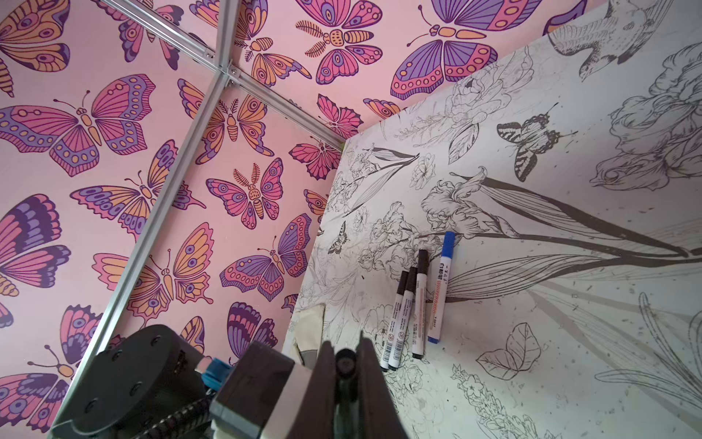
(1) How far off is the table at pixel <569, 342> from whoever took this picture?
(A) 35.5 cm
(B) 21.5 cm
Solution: B
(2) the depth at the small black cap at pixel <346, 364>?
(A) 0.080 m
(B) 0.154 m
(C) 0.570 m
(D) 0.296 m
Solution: A
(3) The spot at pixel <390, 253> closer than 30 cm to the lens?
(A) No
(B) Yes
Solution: A
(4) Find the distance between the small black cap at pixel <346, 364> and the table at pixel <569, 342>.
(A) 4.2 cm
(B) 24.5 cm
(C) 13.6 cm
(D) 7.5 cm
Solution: B
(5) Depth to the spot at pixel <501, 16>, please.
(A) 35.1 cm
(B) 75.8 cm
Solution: A
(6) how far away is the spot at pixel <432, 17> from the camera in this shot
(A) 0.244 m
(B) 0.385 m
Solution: B
